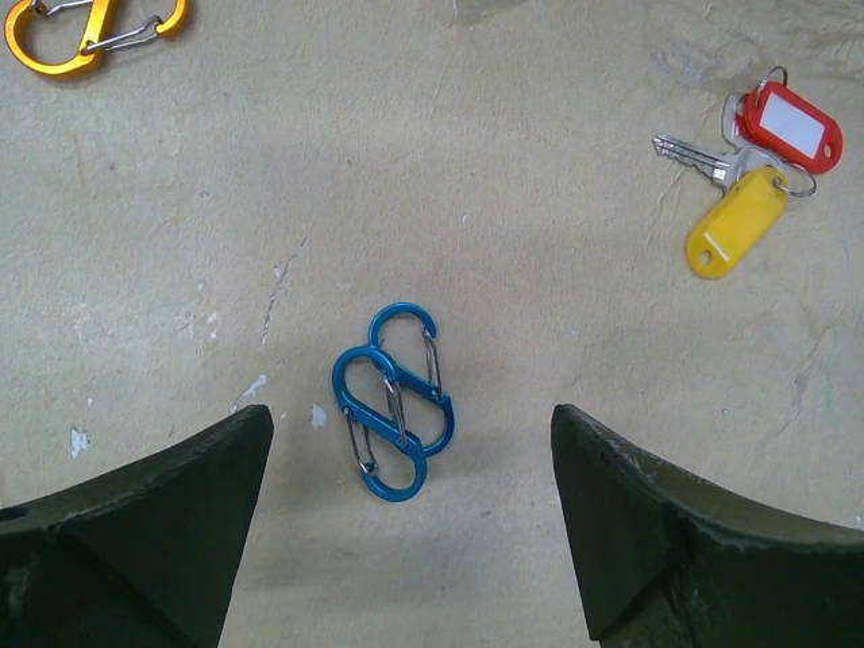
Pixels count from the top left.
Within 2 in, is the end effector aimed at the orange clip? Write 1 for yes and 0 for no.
0

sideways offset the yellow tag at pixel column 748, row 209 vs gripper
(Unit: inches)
4.9 in right.

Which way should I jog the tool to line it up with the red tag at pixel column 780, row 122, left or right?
Right!

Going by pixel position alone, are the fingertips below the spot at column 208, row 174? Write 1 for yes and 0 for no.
1.

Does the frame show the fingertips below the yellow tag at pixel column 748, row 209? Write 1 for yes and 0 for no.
1.

